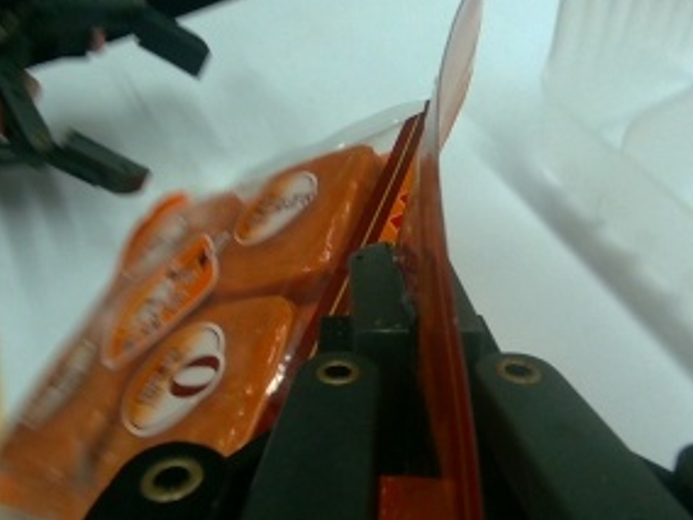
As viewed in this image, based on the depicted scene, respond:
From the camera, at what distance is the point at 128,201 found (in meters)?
0.309

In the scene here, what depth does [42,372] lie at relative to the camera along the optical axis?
0.252 m

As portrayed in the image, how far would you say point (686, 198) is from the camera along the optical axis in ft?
0.844

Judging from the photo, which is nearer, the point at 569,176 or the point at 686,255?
the point at 686,255

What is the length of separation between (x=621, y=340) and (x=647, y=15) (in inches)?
6.44

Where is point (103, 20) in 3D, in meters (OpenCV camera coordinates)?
(-0.128, -0.127, 0.278)

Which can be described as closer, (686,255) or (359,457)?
(359,457)

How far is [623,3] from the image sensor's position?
0.817 feet

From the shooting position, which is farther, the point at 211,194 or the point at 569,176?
the point at 211,194

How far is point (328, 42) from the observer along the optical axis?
375mm

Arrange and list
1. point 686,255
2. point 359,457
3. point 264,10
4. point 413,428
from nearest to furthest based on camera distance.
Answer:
point 359,457 < point 413,428 < point 686,255 < point 264,10

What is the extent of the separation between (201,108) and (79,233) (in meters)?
0.113

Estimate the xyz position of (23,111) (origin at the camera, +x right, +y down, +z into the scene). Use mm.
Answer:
(-143, -66, 234)

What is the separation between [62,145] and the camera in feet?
0.787

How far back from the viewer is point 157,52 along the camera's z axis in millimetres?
305

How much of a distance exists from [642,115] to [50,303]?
0.952ft

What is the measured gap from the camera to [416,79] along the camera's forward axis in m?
0.340

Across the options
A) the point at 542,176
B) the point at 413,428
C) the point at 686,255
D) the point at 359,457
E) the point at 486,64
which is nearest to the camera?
the point at 359,457

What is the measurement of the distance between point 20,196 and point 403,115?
0.240m

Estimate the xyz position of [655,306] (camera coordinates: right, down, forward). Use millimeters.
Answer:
(134, 20, 230)

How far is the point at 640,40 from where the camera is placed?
0.888ft

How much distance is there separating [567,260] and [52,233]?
27.8cm

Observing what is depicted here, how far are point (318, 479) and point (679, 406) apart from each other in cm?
20.5
